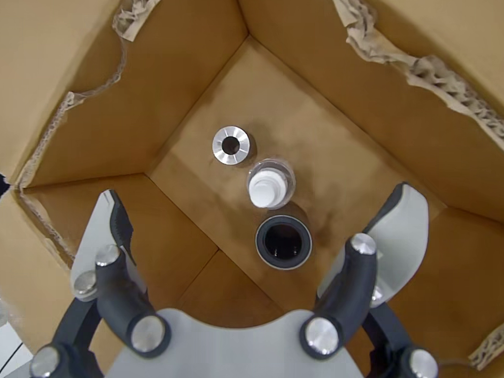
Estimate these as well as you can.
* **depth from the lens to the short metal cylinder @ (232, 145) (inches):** 9.2
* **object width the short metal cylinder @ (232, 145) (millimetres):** 39
